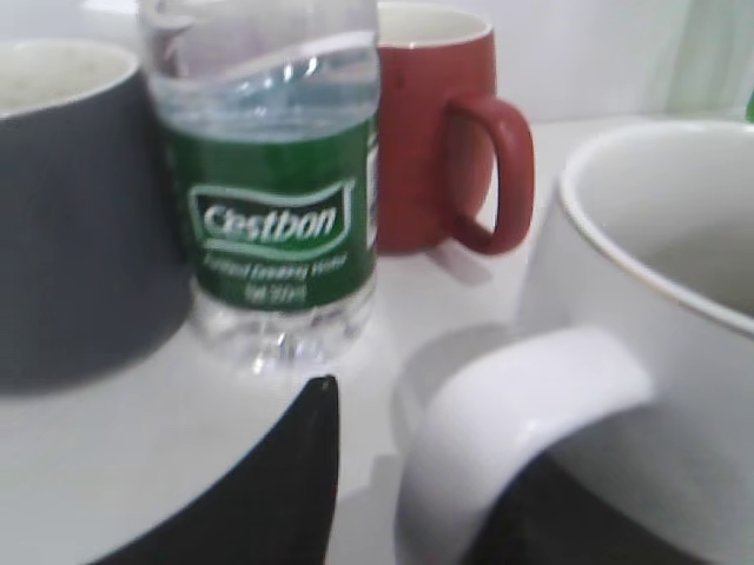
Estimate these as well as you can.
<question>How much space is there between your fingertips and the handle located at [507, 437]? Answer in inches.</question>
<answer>about 1.7in</answer>
